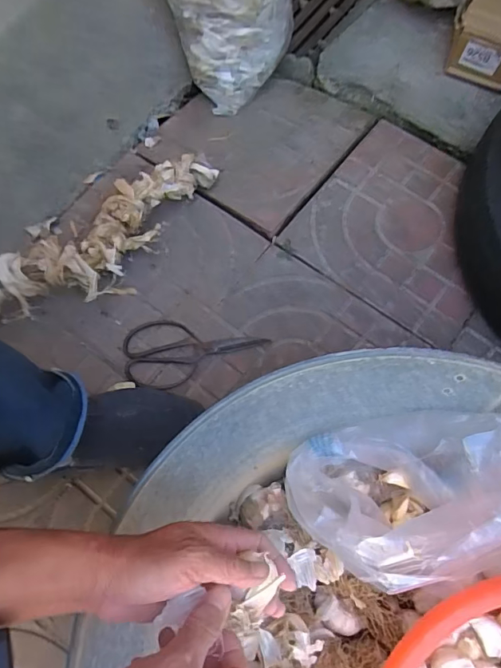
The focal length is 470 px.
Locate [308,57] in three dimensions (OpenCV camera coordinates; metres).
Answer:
(0.105, -0.499, 0.923)

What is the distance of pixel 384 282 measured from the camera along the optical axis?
0.70 meters

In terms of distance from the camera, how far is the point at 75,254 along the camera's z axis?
637 mm

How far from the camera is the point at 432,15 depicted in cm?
88.7

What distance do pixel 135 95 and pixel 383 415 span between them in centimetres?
65.4

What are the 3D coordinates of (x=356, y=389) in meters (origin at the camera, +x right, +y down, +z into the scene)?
(0.112, 0.060, 0.497)

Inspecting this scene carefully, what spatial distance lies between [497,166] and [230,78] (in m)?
0.44

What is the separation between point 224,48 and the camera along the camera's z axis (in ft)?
2.57

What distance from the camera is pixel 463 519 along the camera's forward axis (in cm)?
40.7

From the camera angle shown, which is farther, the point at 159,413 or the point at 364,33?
the point at 364,33

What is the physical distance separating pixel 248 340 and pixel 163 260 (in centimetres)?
18.5

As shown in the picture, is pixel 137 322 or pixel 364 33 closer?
pixel 137 322

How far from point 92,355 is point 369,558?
0.47m

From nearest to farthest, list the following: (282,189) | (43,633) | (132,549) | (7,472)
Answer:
(132,549), (7,472), (43,633), (282,189)

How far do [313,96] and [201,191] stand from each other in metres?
0.28

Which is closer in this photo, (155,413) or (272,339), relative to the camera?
(155,413)

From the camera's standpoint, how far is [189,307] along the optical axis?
69.8 centimetres

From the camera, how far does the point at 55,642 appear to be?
1.751ft

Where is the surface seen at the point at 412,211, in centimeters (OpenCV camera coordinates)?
(25.0, -18.4, 75.3)

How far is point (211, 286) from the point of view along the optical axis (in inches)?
27.89

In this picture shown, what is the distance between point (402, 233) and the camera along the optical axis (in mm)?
736

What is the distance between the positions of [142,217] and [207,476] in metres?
0.39

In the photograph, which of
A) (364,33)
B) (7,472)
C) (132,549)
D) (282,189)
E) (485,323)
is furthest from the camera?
(364,33)
